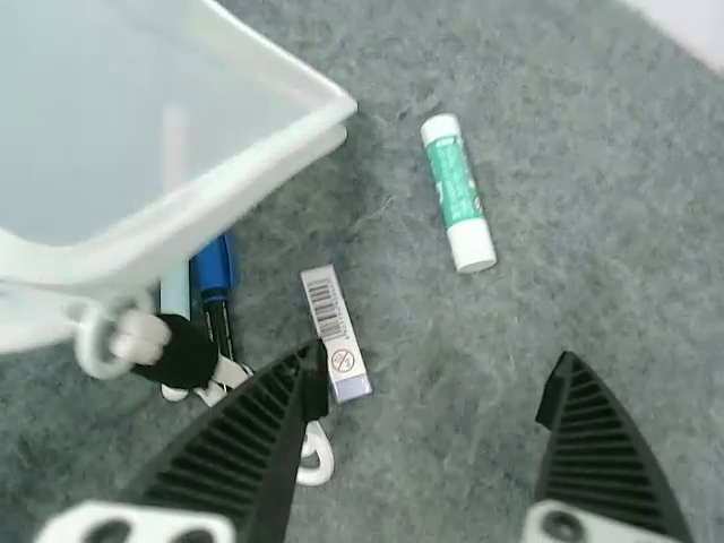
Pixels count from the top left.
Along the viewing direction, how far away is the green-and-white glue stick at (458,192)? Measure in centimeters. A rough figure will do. That's 25 centimeters.
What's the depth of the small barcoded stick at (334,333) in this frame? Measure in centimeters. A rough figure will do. 23 centimeters, roughly.
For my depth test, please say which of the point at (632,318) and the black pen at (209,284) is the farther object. The point at (632,318) is the farther one.
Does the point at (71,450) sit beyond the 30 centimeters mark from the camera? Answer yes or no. no
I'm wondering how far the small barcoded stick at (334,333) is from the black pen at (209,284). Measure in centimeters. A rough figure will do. Straight line: 6 centimeters.
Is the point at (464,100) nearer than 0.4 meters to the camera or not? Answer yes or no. yes
